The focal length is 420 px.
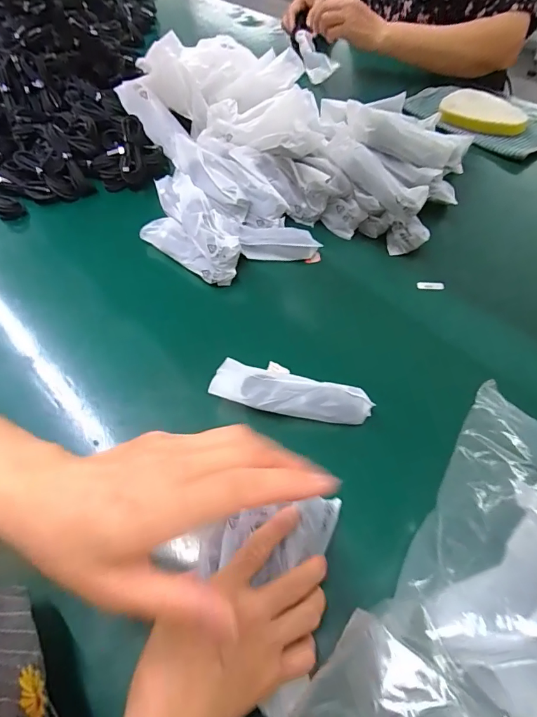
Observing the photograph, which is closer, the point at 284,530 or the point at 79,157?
the point at 284,530

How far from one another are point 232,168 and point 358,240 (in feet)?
0.682

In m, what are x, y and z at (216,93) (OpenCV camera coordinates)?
(-0.087, -0.437, 0.699)

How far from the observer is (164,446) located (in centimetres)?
21.6

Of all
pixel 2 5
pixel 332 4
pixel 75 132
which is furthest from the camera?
pixel 2 5

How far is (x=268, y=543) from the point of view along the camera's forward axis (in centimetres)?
30.3

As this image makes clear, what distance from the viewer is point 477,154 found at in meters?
0.659

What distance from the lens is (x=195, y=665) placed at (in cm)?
24.8

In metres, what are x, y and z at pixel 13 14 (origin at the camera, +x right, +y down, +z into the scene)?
(-0.564, -0.761, 0.935)

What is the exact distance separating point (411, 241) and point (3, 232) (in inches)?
24.11

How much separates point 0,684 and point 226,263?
1.373 ft

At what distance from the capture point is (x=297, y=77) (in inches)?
27.58

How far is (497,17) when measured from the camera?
73.4cm

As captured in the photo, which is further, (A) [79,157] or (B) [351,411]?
(A) [79,157]

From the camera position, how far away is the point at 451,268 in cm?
52.3

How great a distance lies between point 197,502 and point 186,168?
54.5 cm

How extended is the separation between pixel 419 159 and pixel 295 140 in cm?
17.0

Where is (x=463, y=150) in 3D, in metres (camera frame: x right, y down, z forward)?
(0.277, -0.296, 0.603)

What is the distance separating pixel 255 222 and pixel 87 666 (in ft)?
1.652

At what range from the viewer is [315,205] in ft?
1.868

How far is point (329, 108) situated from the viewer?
64.0cm

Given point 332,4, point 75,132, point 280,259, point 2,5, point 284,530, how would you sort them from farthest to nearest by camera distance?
1. point 2,5
2. point 332,4
3. point 75,132
4. point 280,259
5. point 284,530
